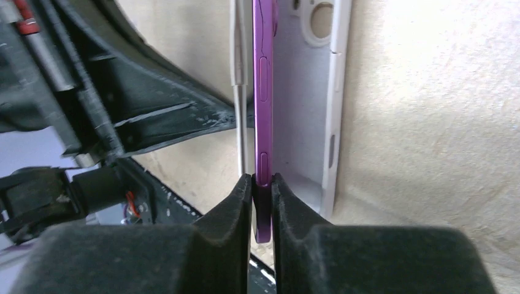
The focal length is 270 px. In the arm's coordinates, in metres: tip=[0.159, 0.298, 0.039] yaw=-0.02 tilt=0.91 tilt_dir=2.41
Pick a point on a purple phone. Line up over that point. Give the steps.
Purple phone: at (270, 13)
Spot straight below the gripper: (298, 162)
Offset right in the picture ≈ 0.012 m (measured in the arm's xy plane; from this camera angle, the point appears left of the landing spot)
Offset up in the picture ≈ 0.081 m
Picture right, in the arm's axes = (cos(yaw), sin(yaw)) = (cos(-0.02), sin(-0.02)) = (1.000, -0.020)
Picture up, in the arm's axes = (-sin(yaw), cos(yaw)) = (0.020, 1.000)
Move = offset right · picture right + offset up · picture up = 0.012 · (1.000, -0.020) + 0.081 · (0.020, 1.000) = (0.014, 0.081) m
Target = tip + move = (0.159, 0.298) + (0.014, 0.081) = (0.173, 0.379) m
Length of the move = √(0.014² + 0.081²) = 0.082 m
Lined up to begin with (within 0.02 m)? 0.082 ≥ 0.02, so no
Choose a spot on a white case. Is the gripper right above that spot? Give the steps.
White case: at (309, 61)
Spot straight below the gripper: (298, 162)
Offset right in the picture ≈ 0.005 m
Offset up in the picture ≈ 0.062 m
Picture right, in the arm's axes = (cos(yaw), sin(yaw)) = (cos(-0.02), sin(-0.02)) = (1.000, -0.020)
Picture up, in the arm's axes = (-sin(yaw), cos(yaw)) = (0.020, 1.000)
Move = offset right · picture right + offset up · picture up = 0.005 · (1.000, -0.020) + 0.062 · (0.020, 1.000) = (0.006, 0.062) m
Target = tip + move = (0.159, 0.298) + (0.006, 0.062) = (0.165, 0.360) m
Length of the move = √(0.006² + 0.062²) = 0.062 m
Lined up (within 0.02 m)? 0.062 ≥ 0.02, so no
